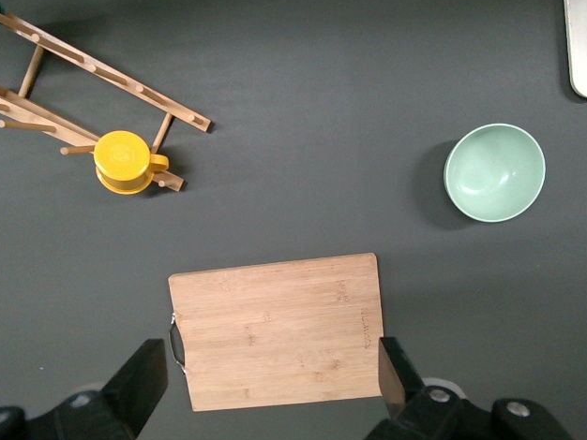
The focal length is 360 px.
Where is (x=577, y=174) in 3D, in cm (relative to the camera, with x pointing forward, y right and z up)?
(54.0, 42.7, 6.8)

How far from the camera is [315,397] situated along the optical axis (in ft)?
1.953

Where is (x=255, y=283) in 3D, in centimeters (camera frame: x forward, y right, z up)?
(57.3, -6.0, -10.0)

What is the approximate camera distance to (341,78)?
538 millimetres

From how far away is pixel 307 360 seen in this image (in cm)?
58.6

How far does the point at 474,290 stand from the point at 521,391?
195mm

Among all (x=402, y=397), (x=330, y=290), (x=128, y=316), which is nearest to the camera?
(x=402, y=397)

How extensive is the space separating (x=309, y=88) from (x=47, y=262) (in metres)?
0.510

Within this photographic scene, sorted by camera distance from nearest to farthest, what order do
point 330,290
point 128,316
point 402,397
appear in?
1. point 402,397
2. point 330,290
3. point 128,316

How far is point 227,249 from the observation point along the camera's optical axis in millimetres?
581

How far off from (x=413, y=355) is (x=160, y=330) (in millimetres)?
421

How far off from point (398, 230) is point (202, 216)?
308mm

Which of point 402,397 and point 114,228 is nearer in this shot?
point 402,397

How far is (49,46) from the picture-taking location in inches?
18.63

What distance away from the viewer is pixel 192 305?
584 millimetres

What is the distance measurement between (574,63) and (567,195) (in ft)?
0.622

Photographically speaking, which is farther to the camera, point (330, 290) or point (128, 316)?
point (128, 316)

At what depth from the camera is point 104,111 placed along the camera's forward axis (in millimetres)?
560

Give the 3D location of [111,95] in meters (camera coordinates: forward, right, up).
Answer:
(0.556, -0.279, 0.192)

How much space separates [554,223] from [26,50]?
0.847m

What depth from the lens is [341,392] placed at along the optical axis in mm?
591

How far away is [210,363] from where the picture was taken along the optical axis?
597mm
